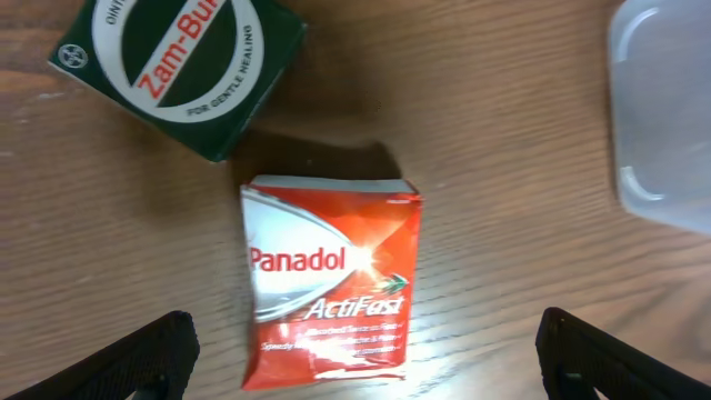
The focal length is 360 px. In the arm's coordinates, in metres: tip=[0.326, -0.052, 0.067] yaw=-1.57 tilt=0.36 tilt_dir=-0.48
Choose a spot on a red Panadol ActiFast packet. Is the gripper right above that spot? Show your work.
Red Panadol ActiFast packet: pixel (331, 277)
Where the gripper would land: (336, 272)
Offset right in the image ~ -0.002 m
Offset up in the image ~ -0.002 m
Image right, in the arm's axes = (cos(yaw), sin(yaw)) = (cos(-1.57), sin(-1.57)) = (0.001, -1.000)
Image up, in the arm's axes = (-sin(yaw), cos(yaw)) = (1.000, 0.001)
Move = offset right * image right + offset up * image up = -0.002 * (0.001, -1.000) + (-0.002) * (1.000, 0.001) = (-0.002, 0.002) m
Target = tip + move = (0.326, -0.052) + (-0.002, 0.002) = (0.324, -0.050) m
Distance to move = sqrt((-0.002)**2 + 0.002**2) = 0.003 m
Lined up (within 0.02 m)? 0.003 < 0.02, so yes
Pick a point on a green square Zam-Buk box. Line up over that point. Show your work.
Green square Zam-Buk box: pixel (182, 61)
Where the gripper would land: (336, 272)
Offset right in the image ~ -0.054 m
Offset up in the image ~ 0.077 m
Image right, in the arm's axes = (cos(yaw), sin(yaw)) = (cos(-1.57), sin(-1.57)) = (0.001, -1.000)
Image up, in the arm's axes = (-sin(yaw), cos(yaw)) = (1.000, 0.001)
Move = offset right * image right + offset up * image up = -0.054 * (0.001, -1.000) + 0.077 * (1.000, 0.001) = (0.077, 0.054) m
Target = tip + move = (0.326, -0.052) + (0.077, 0.054) = (0.403, 0.002) m
Distance to move = sqrt(0.077**2 + 0.054**2) = 0.094 m
Lined up to begin with (within 0.02 m)? 0.094 >= 0.02, so no
